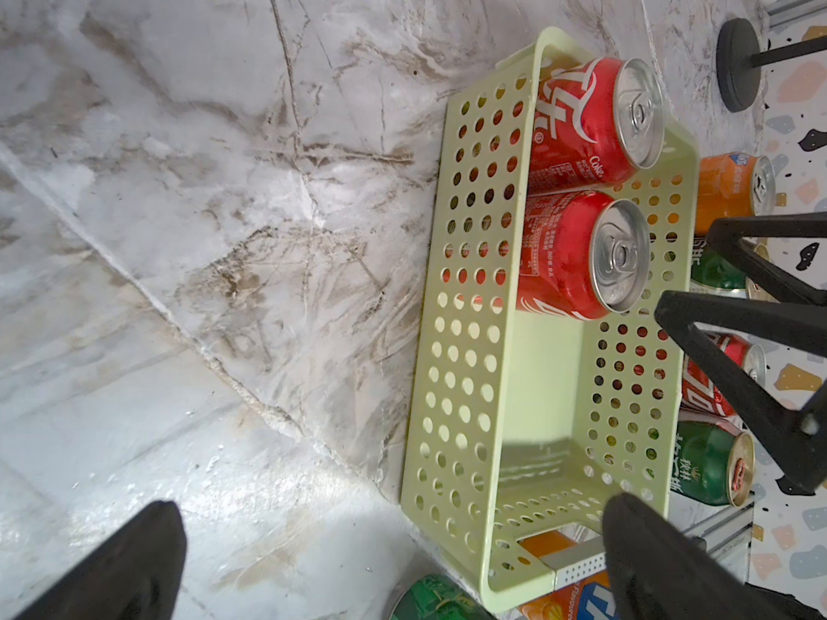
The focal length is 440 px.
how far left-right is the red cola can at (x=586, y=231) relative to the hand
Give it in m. Right: 0.095 m
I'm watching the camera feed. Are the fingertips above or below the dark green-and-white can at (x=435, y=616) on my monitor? Above
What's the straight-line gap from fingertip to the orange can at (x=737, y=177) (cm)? 38.4 cm
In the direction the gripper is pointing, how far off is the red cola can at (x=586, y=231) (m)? 0.136 m
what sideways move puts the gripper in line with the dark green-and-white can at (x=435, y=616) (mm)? Right: 27 mm
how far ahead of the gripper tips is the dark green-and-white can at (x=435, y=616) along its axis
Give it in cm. 9.0 cm
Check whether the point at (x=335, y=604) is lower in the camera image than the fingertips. Yes
